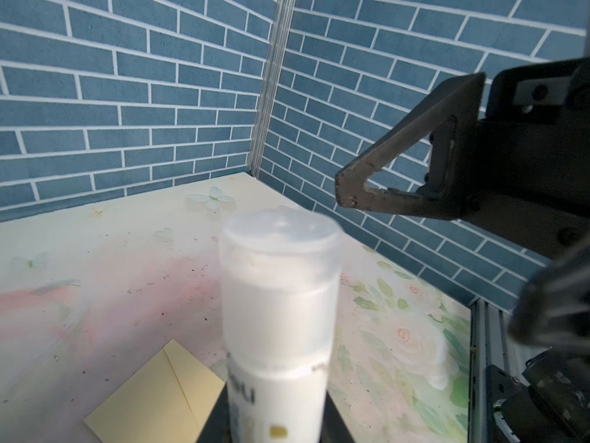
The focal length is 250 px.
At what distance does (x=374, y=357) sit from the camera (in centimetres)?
38.7

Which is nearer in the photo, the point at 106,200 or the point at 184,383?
the point at 184,383

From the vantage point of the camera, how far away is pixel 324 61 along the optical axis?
671 millimetres

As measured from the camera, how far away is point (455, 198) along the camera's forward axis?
12.6 centimetres

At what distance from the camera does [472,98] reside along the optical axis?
0.107 meters

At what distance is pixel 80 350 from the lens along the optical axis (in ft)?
0.848

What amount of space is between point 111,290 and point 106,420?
0.549 ft

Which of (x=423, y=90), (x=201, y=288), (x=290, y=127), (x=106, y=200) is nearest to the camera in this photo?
(x=201, y=288)

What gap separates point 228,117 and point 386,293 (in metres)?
0.581

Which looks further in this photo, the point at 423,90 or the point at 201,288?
the point at 423,90

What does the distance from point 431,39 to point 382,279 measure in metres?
0.465

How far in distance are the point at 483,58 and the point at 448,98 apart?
55.9 cm

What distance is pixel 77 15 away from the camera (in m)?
0.371

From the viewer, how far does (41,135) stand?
15.06 inches

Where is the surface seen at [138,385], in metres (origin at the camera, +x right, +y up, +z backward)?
(-0.177, -0.172, -0.251)

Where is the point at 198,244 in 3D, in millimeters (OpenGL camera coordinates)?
(-191, -45, -468)

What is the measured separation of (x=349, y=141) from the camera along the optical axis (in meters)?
0.688
